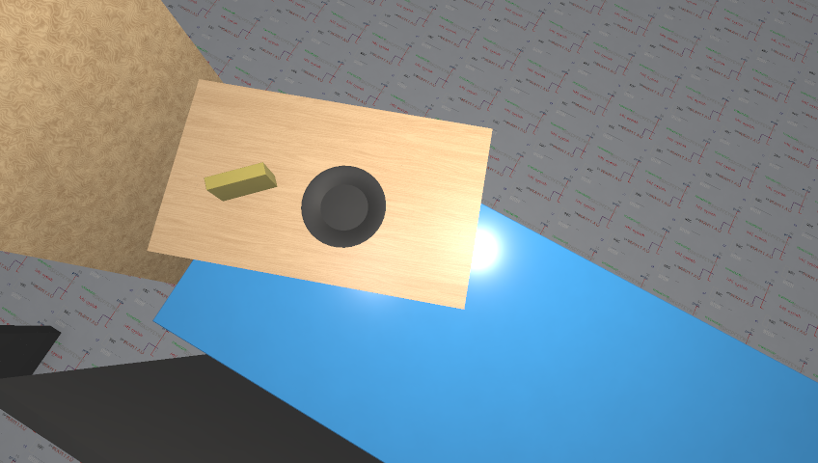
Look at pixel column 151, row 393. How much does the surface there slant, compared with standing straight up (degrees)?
0 degrees.
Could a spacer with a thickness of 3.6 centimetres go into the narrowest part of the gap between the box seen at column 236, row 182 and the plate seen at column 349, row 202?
Yes.
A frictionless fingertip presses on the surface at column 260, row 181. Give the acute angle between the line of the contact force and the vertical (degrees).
90 degrees.
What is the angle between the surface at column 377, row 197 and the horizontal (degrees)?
13 degrees.
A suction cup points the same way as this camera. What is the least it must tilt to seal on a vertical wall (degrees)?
78 degrees.
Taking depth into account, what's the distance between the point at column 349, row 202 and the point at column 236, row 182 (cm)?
23.3 centimetres.
